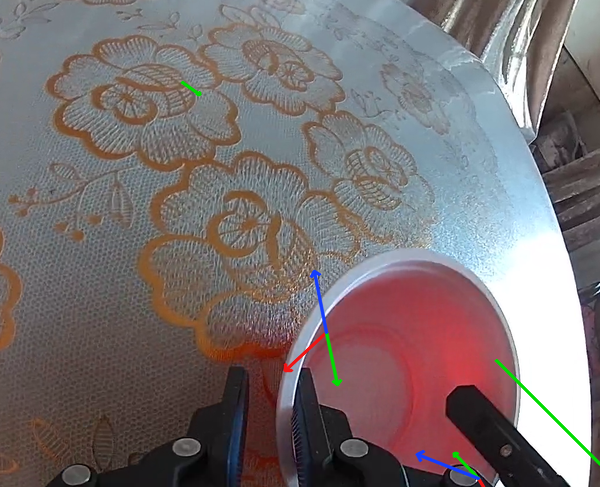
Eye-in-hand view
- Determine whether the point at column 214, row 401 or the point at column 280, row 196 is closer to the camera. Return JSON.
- {"result": "point at column 214, row 401"}
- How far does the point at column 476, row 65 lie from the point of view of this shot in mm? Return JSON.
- {"result_mm": 573}
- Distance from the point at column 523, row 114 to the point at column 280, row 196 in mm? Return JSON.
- {"result_mm": 1916}
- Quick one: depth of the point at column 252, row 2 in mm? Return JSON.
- {"result_mm": 276}
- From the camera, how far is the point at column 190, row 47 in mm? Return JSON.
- {"result_mm": 212}
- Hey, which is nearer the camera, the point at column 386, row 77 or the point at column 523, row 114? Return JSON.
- {"result": "point at column 386, row 77"}
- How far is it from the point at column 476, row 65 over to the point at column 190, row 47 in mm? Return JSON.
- {"result_mm": 591}
